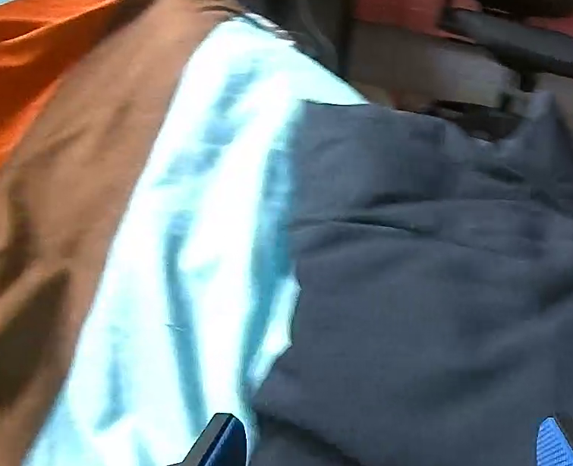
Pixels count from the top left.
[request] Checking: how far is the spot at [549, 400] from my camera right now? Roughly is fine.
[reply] 0.17 meters.
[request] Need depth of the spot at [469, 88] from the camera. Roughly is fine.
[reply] About 1.69 meters from the camera.
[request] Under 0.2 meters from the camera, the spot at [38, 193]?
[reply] No
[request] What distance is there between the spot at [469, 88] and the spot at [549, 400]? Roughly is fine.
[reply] Estimated: 1.75 meters.
